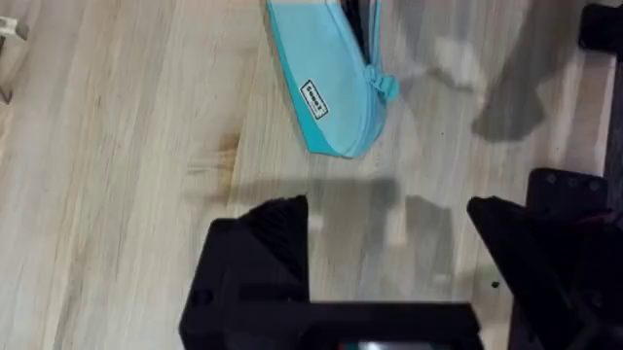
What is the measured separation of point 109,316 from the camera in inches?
13.37

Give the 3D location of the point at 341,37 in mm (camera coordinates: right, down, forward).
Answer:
(24, -105, 262)

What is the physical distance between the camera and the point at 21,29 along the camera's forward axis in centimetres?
35.6

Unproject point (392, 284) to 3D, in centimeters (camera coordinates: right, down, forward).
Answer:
(8.1, 10.2, 34.1)

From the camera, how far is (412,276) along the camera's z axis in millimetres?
341

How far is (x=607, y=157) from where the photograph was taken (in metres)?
0.35

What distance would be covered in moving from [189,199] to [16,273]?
0.18 meters

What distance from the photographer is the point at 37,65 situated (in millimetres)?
358

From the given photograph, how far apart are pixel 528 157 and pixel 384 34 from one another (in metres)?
0.19

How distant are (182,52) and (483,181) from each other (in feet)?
1.07

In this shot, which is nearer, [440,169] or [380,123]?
[380,123]

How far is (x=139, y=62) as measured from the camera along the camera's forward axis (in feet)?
1.18

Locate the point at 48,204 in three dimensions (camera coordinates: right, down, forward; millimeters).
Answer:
(-256, 26, 348)

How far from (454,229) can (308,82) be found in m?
0.20

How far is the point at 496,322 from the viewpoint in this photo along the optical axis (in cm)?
33.8

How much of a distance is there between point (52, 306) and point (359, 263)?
0.30 meters

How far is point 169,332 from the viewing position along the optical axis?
0.34 metres

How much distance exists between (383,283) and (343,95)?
0.599ft

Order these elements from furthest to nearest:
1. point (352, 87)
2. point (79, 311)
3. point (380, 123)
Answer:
point (79, 311), point (380, 123), point (352, 87)

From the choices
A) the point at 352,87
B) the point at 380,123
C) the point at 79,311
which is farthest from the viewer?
the point at 79,311

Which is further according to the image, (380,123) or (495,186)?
(495,186)

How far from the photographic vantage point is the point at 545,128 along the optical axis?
1.154 feet
